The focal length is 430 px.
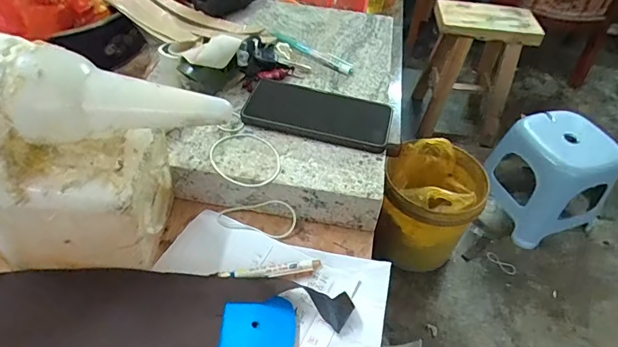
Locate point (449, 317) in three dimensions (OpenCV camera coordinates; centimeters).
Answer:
(37.6, 38.5, 115.6)

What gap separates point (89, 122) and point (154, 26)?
1.117 feet

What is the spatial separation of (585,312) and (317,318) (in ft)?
3.766

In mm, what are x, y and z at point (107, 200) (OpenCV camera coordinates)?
(-150, 20, 322)

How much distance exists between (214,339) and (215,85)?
0.951 ft

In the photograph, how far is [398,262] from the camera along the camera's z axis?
1.232m

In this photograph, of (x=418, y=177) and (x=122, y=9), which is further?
(x=418, y=177)

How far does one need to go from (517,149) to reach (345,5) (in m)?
0.667

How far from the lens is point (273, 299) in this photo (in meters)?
0.376

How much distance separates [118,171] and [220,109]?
9.4cm

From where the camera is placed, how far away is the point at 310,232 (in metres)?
0.450

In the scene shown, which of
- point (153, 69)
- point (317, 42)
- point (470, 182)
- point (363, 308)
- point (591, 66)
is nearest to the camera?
point (363, 308)

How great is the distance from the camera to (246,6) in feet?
2.328

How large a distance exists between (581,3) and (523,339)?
4.627 feet

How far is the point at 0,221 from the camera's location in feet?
1.103

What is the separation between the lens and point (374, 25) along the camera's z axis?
2.181 ft

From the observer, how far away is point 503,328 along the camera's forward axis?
1.148 meters

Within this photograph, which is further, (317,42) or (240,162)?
(317,42)

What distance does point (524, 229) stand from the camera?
1.315m

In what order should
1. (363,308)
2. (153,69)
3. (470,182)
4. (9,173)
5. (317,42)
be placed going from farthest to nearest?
(470,182)
(317,42)
(153,69)
(363,308)
(9,173)

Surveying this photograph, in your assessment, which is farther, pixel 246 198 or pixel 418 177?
pixel 418 177

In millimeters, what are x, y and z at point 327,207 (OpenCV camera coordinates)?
(19, 35, 440)

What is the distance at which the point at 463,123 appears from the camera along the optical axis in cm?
180.7
